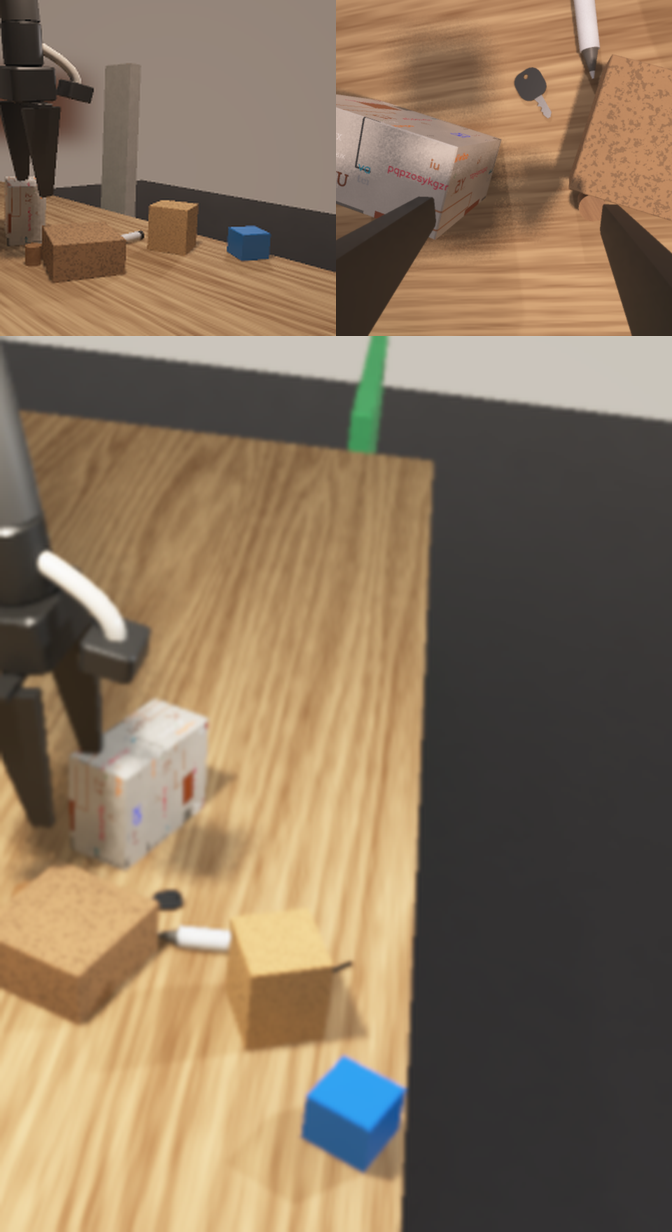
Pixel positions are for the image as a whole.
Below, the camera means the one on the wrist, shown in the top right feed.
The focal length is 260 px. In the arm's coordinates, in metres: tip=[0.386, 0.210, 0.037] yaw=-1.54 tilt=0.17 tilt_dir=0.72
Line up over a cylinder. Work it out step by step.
Cylinder: pixel (590, 207)
Going straight down, the gripper lands at: (539, 178)
Gap right in the picture ~ 0.043 m
Gap up in the picture ~ -0.015 m
Picture right, in the arm's axes = (cos(yaw), sin(yaw)) = (cos(-1.54), sin(-1.54)) = (0.031, -1.000)
Picture up, in the arm's axes = (-sin(yaw), cos(yaw)) = (1.000, 0.031)
Move = gap right * picture right + gap up * picture up = 0.043 * (0.031, -1.000) + (-0.015) * (1.000, 0.031) = (-0.014, -0.043) m
New position = tip + move = (0.386, 0.210) + (-0.014, -0.043) = (0.372, 0.167) m
Length of the move = sqrt((-0.014)**2 + (-0.043)**2) = 0.045 m
Lined up before moving (within 0.02 m)? 0.045 >= 0.02, so no
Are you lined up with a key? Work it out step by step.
Key: pixel (533, 88)
Going straight down, the gripper lands at: (539, 178)
Gap right in the picture ~ -0.008 m
Gap up in the picture ~ 0.075 m
Picture right, in the arm's axes = (cos(yaw), sin(yaw)) = (cos(-1.54), sin(-1.54)) = (0.031, -1.000)
Picture up, in the arm's axes = (-sin(yaw), cos(yaw)) = (1.000, 0.031)
Move = gap right * picture right + gap up * picture up = -0.008 * (0.031, -1.000) + 0.075 * (1.000, 0.031) = (0.075, 0.010) m
New position = tip + move = (0.386, 0.210) + (0.075, 0.010) = (0.461, 0.220) m
Length of the move = sqrt(0.075**2 + 0.010**2) = 0.076 m
Lined up (within 0.02 m)? 0.076 >= 0.02, so no
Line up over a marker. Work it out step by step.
Marker: pixel (587, 32)
Going straight down, the gripper lands at: (539, 178)
Gap right in the picture ~ 0.032 m
Gap up in the picture ~ 0.113 m
Picture right, in the arm's axes = (cos(yaw), sin(yaw)) = (cos(-1.54), sin(-1.54)) = (0.031, -1.000)
Picture up, in the arm's axes = (-sin(yaw), cos(yaw)) = (1.000, 0.031)
Move = gap right * picture right + gap up * picture up = 0.032 * (0.031, -1.000) + 0.113 * (1.000, 0.031) = (0.114, -0.028) m
New position = tip + move = (0.386, 0.210) + (0.114, -0.028) = (0.500, 0.182) m
Length of the move = sqrt(0.114**2 + (-0.028)**2) = 0.117 m
Lined up before moving (within 0.02 m)? 0.117 >= 0.02, so no
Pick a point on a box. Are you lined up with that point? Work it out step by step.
Box: pixel (395, 158)
Going straight down, the gripper lands at: (539, 178)
Gap right in the picture ~ -0.070 m
Gap up in the picture ~ 0.025 m
Picture right, in the arm's axes = (cos(yaw), sin(yaw)) = (cos(-1.54), sin(-1.54)) = (0.031, -1.000)
Picture up, in the arm's axes = (-sin(yaw), cos(yaw)) = (1.000, 0.031)
Move = gap right * picture right + gap up * picture up = -0.070 * (0.031, -1.000) + 0.025 * (1.000, 0.031) = (0.023, 0.071) m
New position = tip + move = (0.386, 0.210) + (0.023, 0.071) = (0.409, 0.281) m
Length of the move = sqrt(0.023**2 + 0.071**2) = 0.075 m
Lined up (within 0.02 m)? 0.075 >= 0.02, so no
